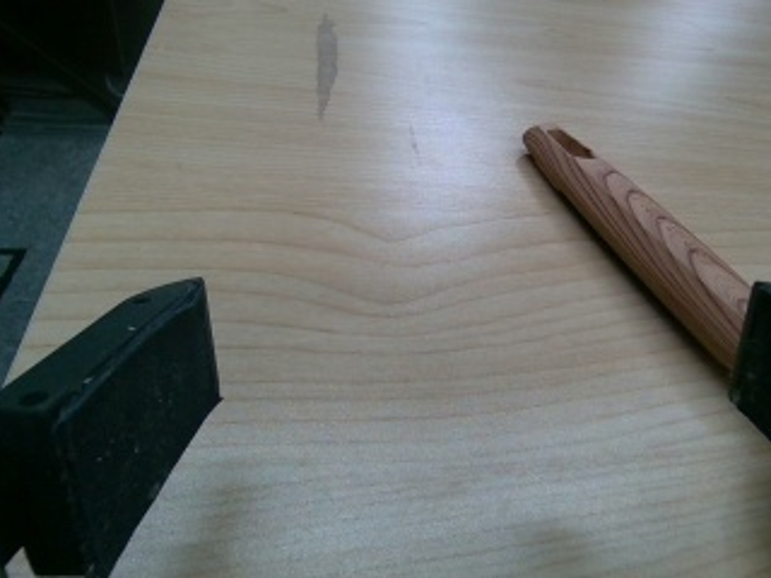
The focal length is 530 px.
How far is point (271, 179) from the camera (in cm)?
17.4
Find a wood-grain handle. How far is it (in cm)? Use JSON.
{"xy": [702, 290], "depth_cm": 14.5}
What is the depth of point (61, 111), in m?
1.124
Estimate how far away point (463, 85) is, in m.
0.233
